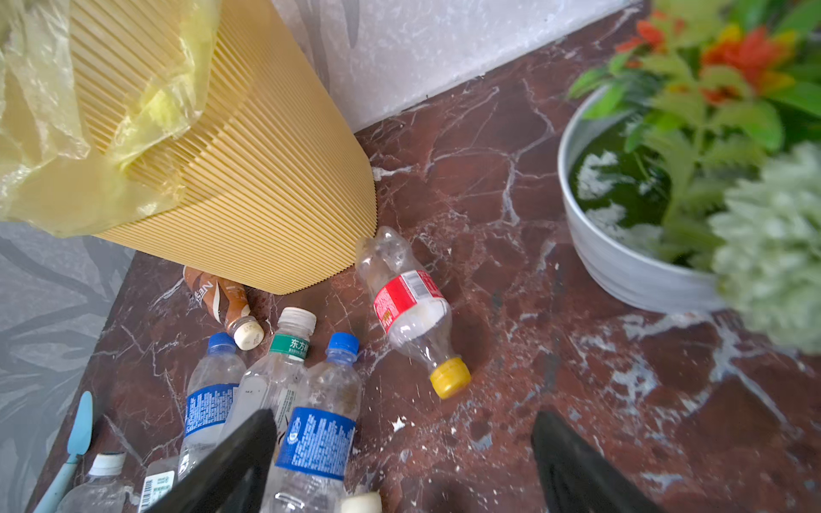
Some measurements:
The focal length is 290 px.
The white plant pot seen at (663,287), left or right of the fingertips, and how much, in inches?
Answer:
In the left-right direction, the white plant pot seen at (663,287) is displaced from the claw by 5.2 inches right.
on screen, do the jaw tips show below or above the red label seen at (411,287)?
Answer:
The jaw tips appear below the red label seen at (411,287) in the image.
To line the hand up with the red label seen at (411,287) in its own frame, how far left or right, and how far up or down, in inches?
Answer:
The in-plane displacement from the gripper axis to the red label seen at (411,287) amounts to 0.5 inches right and 1.7 inches down.
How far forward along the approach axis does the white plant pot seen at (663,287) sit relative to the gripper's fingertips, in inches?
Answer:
The remaining forward travel before the fingers are even with the white plant pot seen at (663,287) is 2.3 inches.
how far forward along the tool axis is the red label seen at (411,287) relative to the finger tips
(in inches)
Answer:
Along where the gripper points, the separation between its tips and the red label seen at (411,287) is 5.9 inches.
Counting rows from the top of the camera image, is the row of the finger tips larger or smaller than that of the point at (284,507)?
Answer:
The row number is smaller for the finger tips.
